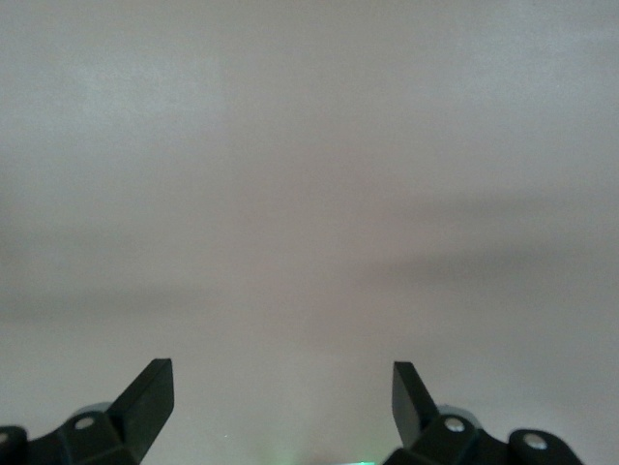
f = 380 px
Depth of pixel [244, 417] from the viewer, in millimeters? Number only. 599
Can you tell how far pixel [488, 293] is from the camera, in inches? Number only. 21.4
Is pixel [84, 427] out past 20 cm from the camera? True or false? False
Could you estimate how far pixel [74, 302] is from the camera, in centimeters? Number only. 54.9
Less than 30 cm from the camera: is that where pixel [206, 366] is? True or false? False
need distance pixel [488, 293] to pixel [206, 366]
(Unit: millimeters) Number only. 438
